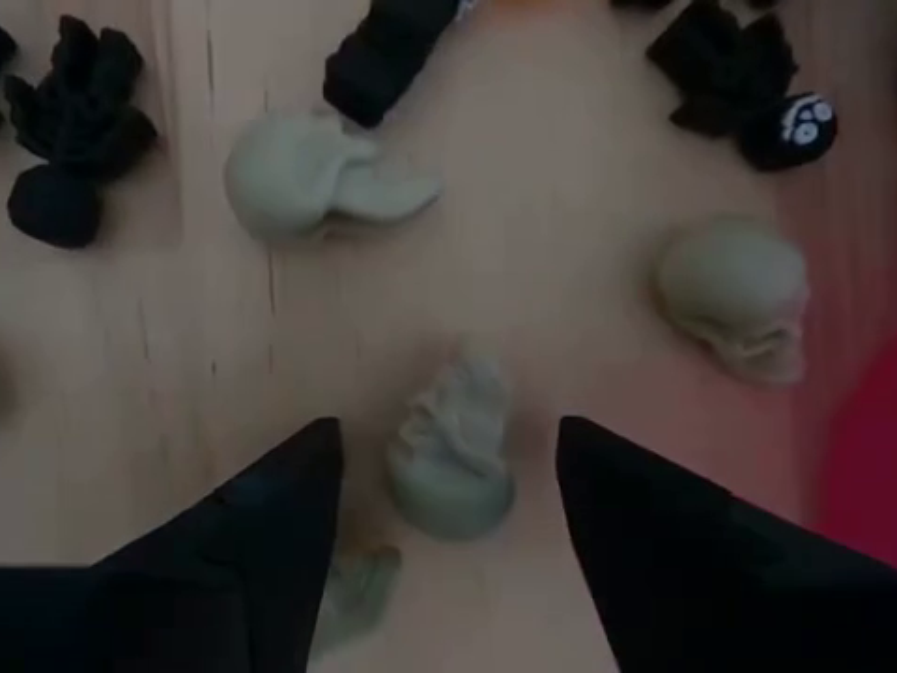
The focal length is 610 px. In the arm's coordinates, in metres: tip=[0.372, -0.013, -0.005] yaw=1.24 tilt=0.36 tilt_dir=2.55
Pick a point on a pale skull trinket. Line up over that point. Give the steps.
Pale skull trinket: pixel (453, 455)
Where the gripper would land: (447, 444)
Gap right in the picture ~ -0.001 m
Gap up in the picture ~ 0.000 m
Picture right, in the arm's axes = (cos(yaw), sin(yaw)) = (cos(1.24), sin(1.24)) = (0.325, 0.946)
Picture up, in the arm's axes = (-sin(yaw), cos(yaw)) = (-0.946, 0.325)
Move = gap right * picture right + gap up * picture up = -0.001 * (0.325, 0.946) + 0.000 * (-0.946, 0.325) = (0.000, -0.001) m
Target = tip + move = (0.372, -0.013) + (0.000, -0.001) = (0.372, -0.014) m
Distance to move = sqrt(0.000**2 + (-0.001)**2) = 0.001 m
Lined up to begin with (within 0.02 m)? 0.001 < 0.02, so yes
